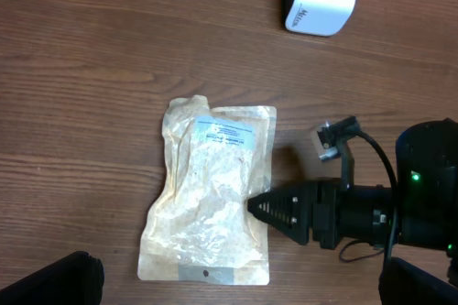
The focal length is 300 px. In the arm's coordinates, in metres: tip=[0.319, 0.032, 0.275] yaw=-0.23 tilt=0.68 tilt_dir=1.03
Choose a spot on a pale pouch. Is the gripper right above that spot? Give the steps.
Pale pouch: at (203, 245)
Spot straight below the gripper: (184, 234)
Offset right in the picture: about 0.022 m
Offset up in the picture: about -0.012 m
Picture right, in the arm's axes = (cos(yaw), sin(yaw)) = (cos(-0.23), sin(-0.23)) = (0.974, -0.228)
Picture up, in the arm's axes = (-sin(yaw), cos(yaw)) = (0.228, 0.974)
Move = offset right * picture right + offset up * picture up = 0.022 * (0.974, -0.228) + (-0.012) * (0.228, 0.974) = (0.019, -0.017) m
Target = tip + move = (0.319, 0.032) + (0.019, -0.017) = (0.338, 0.015) m
Length of the move = sqrt(0.019^2 + (-0.017)^2) = 0.025 m
Lined up (within 0.02 m)? 0.025 >= 0.02, so no
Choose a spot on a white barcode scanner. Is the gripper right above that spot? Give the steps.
White barcode scanner: at (315, 16)
Spot straight below the gripper: (184, 234)
Offset right in the picture: about 0.169 m
Offset up in the picture: about 0.297 m
Picture right, in the arm's axes = (cos(yaw), sin(yaw)) = (cos(-0.23), sin(-0.23)) = (0.974, -0.228)
Picture up, in the arm's axes = (-sin(yaw), cos(yaw)) = (0.228, 0.974)
Move = offset right * picture right + offset up * picture up = 0.169 * (0.974, -0.228) + 0.297 * (0.228, 0.974) = (0.232, 0.251) m
Target = tip + move = (0.319, 0.032) + (0.232, 0.251) = (0.551, 0.283) m
Length of the move = sqrt(0.232^2 + 0.251^2) = 0.342 m
Lined up (within 0.02 m)? 0.342 >= 0.02, so no
